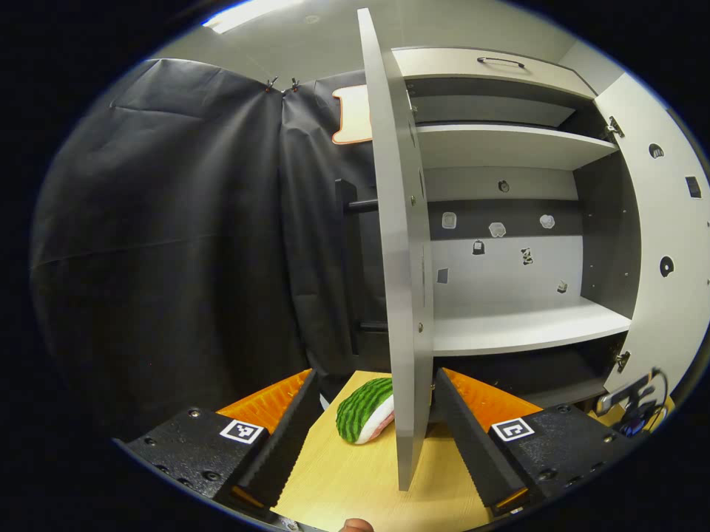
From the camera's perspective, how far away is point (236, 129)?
1.789 ft

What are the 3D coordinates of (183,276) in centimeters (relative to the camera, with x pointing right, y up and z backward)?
(-37.1, -2.4, -41.2)

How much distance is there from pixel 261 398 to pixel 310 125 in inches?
34.53

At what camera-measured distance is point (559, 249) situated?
48.4 centimetres

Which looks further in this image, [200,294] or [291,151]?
[291,151]

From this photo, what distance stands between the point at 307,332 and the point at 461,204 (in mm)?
623

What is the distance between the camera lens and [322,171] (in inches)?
26.63

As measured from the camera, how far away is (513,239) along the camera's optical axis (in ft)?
1.739

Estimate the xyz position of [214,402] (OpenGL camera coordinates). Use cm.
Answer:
(-34.3, -35.9, -39.6)

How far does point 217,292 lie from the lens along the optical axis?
1.588 feet

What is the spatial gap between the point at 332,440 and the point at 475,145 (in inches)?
33.29

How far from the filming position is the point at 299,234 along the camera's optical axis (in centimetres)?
69.3

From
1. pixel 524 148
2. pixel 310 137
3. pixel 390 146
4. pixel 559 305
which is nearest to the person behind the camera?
pixel 390 146

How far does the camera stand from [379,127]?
11.3 cm

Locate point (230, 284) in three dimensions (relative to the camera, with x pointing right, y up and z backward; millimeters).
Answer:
(-307, -51, -522)

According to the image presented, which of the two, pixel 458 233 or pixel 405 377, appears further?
pixel 458 233

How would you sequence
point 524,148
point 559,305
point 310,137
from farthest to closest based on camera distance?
1. point 310,137
2. point 559,305
3. point 524,148

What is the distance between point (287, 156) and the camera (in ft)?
2.285

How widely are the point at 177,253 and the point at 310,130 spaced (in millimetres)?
615

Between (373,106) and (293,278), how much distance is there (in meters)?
0.637

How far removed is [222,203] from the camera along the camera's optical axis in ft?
1.701

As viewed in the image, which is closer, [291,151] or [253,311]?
[253,311]

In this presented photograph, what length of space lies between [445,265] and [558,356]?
0.484 metres
